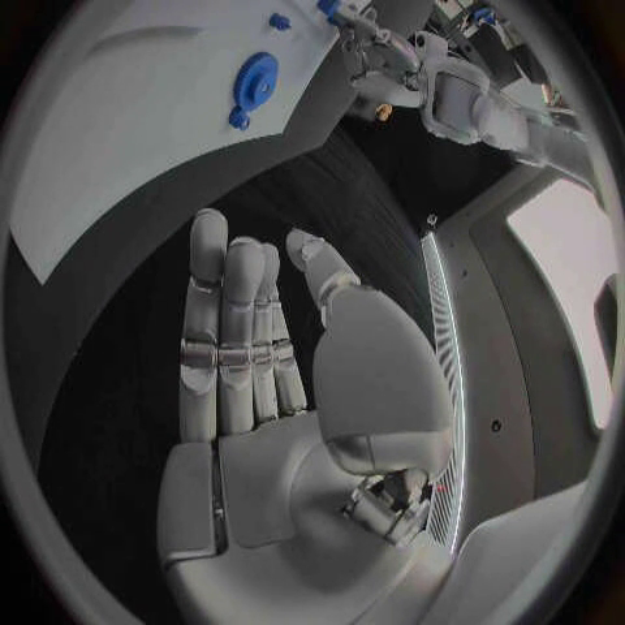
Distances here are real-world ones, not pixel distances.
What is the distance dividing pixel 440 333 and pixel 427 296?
43.4 cm

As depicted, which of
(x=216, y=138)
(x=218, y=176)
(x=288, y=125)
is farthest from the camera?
(x=288, y=125)

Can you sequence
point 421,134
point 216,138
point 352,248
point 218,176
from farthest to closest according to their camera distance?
point 421,134 > point 352,248 > point 218,176 > point 216,138

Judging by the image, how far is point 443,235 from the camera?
2.129 metres

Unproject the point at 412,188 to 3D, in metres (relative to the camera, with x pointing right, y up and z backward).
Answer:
(1.547, 1.461, -2.086)

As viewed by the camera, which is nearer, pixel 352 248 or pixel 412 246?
pixel 352 248

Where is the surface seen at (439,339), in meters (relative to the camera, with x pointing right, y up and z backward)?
(1.459, -0.245, -1.614)

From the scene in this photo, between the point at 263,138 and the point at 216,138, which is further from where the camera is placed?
the point at 263,138

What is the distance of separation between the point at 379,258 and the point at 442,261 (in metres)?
1.505

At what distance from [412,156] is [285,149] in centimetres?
244.3

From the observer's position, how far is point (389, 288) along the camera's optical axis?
1260 mm

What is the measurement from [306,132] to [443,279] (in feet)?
7.611

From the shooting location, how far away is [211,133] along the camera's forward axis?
0.456 ft

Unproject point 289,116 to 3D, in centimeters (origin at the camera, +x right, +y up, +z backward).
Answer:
(-3.3, 29.2, -25.1)

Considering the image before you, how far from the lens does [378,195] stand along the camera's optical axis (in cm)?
177.0

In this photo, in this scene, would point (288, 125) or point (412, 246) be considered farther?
point (412, 246)

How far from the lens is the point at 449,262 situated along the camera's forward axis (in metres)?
1.860

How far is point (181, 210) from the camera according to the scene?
195mm

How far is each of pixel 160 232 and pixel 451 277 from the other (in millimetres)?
2572

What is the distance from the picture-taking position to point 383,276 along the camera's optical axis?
1252 mm

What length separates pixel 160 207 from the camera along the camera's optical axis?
0.499ft

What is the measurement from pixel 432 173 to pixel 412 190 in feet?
1.262

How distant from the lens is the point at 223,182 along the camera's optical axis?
0.252 metres
